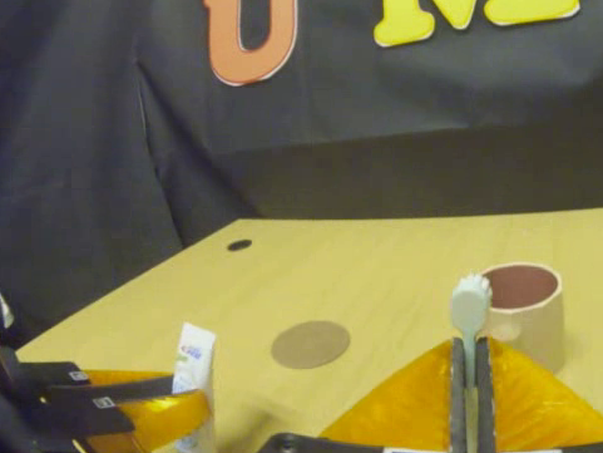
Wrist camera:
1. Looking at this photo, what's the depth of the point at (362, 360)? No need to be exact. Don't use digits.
thirty-eight centimetres
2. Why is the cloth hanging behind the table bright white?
It isn't white; it's dark, nearly black.
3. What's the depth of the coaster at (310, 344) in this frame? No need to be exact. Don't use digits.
forty-four centimetres
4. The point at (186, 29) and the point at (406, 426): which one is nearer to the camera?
the point at (406, 426)
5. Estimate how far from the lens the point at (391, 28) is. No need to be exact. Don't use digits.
sixty-one centimetres
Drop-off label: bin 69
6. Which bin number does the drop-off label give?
The drop-off label gives bin 69.
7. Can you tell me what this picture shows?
Two robot grippers work over a light wooden table, one holding a toothbrush and the other a white tube, with a cup and a flat brown disc nearby.
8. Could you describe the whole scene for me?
A pale wooden tabletop stands in front of a dark hanging cloth with orange and yellow letter shapes on it. Grippers with orange-yellow parts reach in from the bottom, holding a light-coloured brush and a white tube. A cup with a reddish-brown inside and a round brown disc rest on the table.
